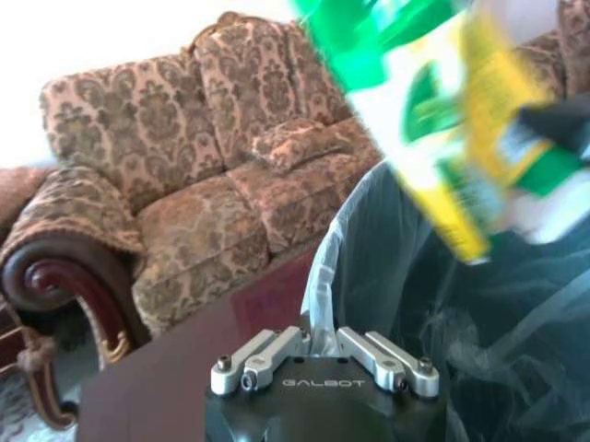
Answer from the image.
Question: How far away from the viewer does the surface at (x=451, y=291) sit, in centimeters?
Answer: The depth is 30.2 centimeters.

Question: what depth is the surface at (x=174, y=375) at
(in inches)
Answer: About 26.9 inches.

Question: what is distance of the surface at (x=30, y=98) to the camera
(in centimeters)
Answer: The surface at (x=30, y=98) sits about 152.5 centimeters away.

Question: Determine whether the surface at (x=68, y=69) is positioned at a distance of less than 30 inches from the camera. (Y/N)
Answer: N.

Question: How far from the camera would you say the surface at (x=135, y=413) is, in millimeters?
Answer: The depth is 624 millimeters.

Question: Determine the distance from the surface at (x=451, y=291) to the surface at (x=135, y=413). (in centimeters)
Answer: Close to 64.1 centimeters.

